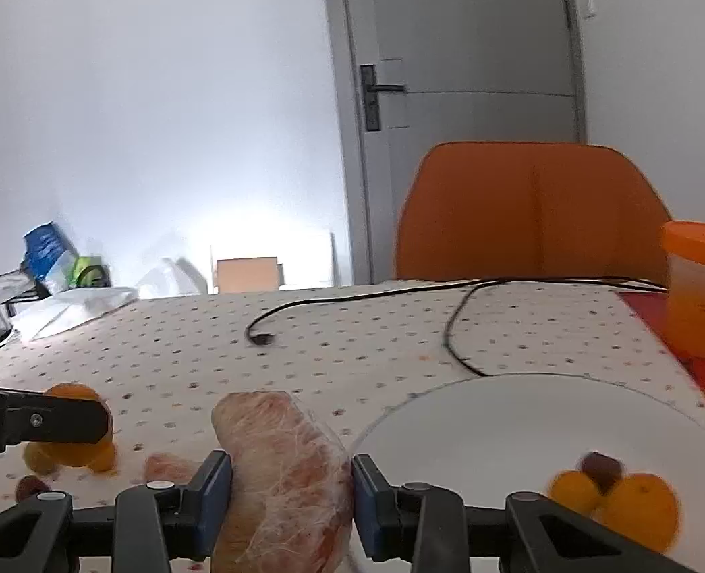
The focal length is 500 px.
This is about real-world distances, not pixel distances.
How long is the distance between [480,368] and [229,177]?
155.0cm

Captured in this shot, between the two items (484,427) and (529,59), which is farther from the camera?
(529,59)

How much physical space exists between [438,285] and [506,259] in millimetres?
235

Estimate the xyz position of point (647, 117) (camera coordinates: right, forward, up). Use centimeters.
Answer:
(81.9, 115.9, 48.0)

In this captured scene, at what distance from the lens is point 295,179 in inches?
68.96

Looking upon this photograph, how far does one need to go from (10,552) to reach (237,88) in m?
1.797

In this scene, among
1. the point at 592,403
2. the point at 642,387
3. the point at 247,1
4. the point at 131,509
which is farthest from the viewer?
the point at 247,1

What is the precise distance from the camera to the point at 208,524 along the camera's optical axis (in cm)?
8.9

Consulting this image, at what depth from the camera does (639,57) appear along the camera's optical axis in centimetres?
113.0

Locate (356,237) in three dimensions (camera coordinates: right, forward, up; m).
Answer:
(0.016, 1.787, 0.175)

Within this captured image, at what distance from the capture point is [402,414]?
10.46 inches

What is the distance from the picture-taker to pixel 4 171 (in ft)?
5.804

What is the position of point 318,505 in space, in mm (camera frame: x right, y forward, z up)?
(-7, 112, -52)

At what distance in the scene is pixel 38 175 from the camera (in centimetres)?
177.7

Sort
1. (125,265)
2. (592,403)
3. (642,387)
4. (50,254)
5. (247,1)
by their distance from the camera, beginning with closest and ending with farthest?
(592,403)
(642,387)
(247,1)
(50,254)
(125,265)

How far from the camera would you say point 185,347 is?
0.459 meters

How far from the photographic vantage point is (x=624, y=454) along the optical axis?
0.795 ft

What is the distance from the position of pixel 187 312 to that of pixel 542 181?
58.2 cm

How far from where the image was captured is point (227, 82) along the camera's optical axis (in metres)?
1.654

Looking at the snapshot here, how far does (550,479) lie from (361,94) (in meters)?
1.583

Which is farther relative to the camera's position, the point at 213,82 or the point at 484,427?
the point at 213,82

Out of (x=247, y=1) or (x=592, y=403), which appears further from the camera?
(x=247, y=1)

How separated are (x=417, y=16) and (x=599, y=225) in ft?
3.800
